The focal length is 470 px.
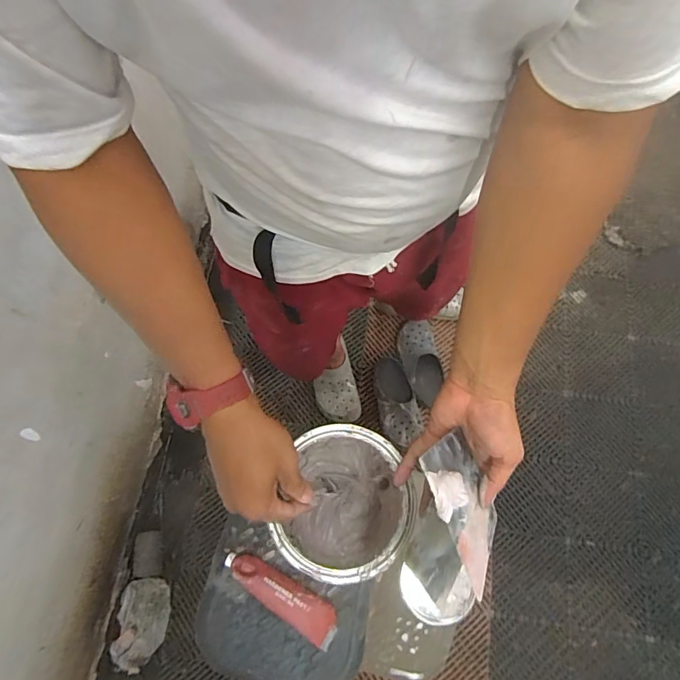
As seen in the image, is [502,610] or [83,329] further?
[502,610]

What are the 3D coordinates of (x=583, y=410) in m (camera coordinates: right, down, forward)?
(0.734, 0.211, 1.409)

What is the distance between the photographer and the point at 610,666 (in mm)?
1171

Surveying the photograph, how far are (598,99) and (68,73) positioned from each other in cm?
30.5

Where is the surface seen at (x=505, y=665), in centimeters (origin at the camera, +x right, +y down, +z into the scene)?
(41.1, 80.9, 116.6)

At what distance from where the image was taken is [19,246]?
69.2cm

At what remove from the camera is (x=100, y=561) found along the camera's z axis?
112.0 centimetres

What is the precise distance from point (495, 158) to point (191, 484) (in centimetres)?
143.7

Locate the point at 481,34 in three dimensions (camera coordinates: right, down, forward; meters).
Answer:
(0.078, -0.168, 0.257)

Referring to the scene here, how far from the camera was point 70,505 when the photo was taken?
0.953 m

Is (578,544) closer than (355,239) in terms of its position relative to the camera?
No

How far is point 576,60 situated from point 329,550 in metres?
0.635

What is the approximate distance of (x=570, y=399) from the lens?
1.414m

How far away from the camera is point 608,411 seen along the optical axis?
1.408 metres

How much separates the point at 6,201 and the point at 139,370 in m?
0.602

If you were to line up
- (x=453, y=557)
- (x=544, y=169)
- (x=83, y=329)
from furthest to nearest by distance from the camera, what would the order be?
(x=83, y=329)
(x=453, y=557)
(x=544, y=169)

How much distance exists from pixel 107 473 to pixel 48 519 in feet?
0.698

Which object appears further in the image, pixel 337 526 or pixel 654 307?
pixel 654 307

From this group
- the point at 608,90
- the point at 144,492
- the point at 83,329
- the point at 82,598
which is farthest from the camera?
the point at 144,492

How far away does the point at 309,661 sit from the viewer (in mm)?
637

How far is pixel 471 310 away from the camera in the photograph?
0.419 meters

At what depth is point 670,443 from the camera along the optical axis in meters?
1.376

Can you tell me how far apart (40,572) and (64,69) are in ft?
3.099
